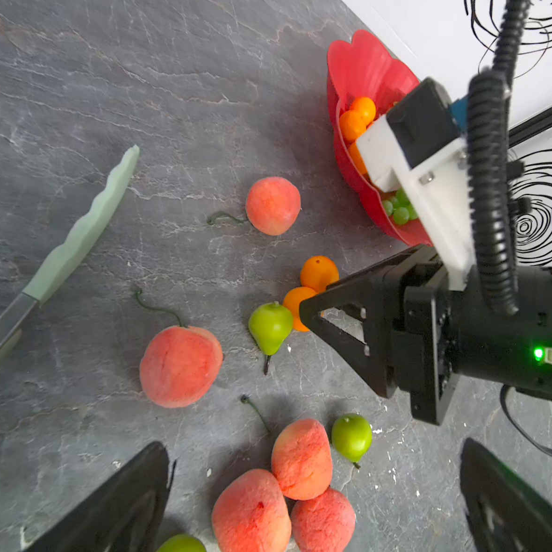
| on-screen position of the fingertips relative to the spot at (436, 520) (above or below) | Above |
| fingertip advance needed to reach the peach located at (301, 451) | 6.5 centimetres |
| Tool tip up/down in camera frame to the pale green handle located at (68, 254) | Up |
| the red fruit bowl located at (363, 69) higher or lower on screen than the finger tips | Higher |
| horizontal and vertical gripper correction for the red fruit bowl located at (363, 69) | 6.3 centimetres right and 12.5 centimetres up |
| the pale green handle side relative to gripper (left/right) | Left |
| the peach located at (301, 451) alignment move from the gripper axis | 0.7 centimetres left and 8.8 centimetres down |
